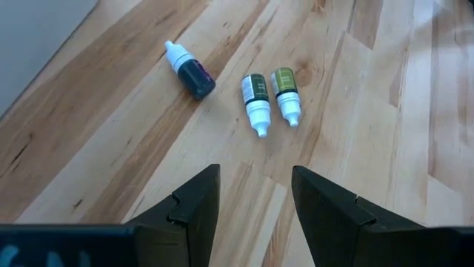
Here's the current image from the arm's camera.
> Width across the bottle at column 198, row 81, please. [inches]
0.7 in or so.
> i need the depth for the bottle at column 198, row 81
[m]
Looks like 0.174 m.
